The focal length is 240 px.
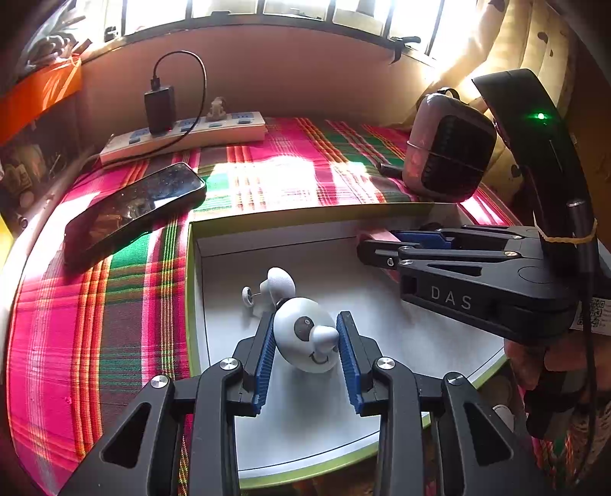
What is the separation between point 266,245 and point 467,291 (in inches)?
5.29

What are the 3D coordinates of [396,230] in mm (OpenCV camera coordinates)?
(75, -24, 183)

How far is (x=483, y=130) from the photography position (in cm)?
18.3

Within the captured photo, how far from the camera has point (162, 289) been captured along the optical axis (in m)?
0.142

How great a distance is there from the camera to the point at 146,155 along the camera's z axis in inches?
9.84

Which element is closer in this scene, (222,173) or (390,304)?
(390,304)

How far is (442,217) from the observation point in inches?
8.26

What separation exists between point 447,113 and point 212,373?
0.288 m

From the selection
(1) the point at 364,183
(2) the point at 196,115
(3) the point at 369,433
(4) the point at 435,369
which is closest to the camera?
(3) the point at 369,433

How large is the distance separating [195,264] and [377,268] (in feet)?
0.429

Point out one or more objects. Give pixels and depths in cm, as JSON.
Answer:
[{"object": "shallow box", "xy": [306, 214], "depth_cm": 16.0}]

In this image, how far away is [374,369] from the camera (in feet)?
0.242

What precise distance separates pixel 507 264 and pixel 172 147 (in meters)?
0.366

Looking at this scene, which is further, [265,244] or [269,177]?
[269,177]

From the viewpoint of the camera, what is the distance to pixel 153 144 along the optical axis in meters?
0.246

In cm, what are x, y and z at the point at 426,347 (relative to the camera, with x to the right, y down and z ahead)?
(8.4, 6.1, 14.0)

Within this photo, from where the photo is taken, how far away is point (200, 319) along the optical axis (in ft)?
0.399

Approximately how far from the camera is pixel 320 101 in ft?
1.388
